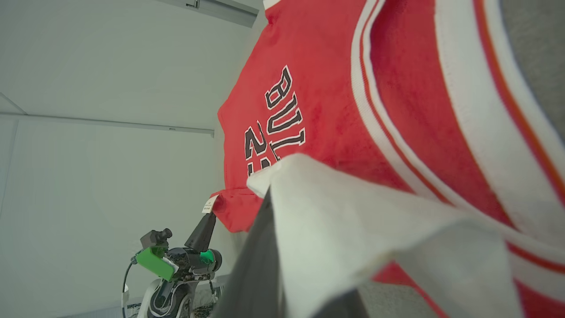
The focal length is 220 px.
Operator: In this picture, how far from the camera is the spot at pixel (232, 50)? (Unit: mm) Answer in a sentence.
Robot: In camera coordinates, the spot at pixel (232, 50) has a depth of 803 mm.
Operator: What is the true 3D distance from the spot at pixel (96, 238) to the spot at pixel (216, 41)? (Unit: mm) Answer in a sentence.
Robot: distance from the spot at pixel (96, 238) to the spot at pixel (216, 41) is roughly 1001 mm
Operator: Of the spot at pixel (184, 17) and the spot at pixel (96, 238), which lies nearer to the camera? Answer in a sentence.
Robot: Of the spot at pixel (96, 238) and the spot at pixel (184, 17), the one nearer the lens is the spot at pixel (184, 17).
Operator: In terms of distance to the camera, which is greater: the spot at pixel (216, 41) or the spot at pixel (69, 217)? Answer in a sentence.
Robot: For the spot at pixel (216, 41) versus the spot at pixel (69, 217), the deeper object is the spot at pixel (69, 217).
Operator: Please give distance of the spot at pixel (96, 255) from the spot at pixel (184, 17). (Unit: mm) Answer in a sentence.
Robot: The direct distance between the spot at pixel (96, 255) and the spot at pixel (184, 17) works out to 1057 mm.
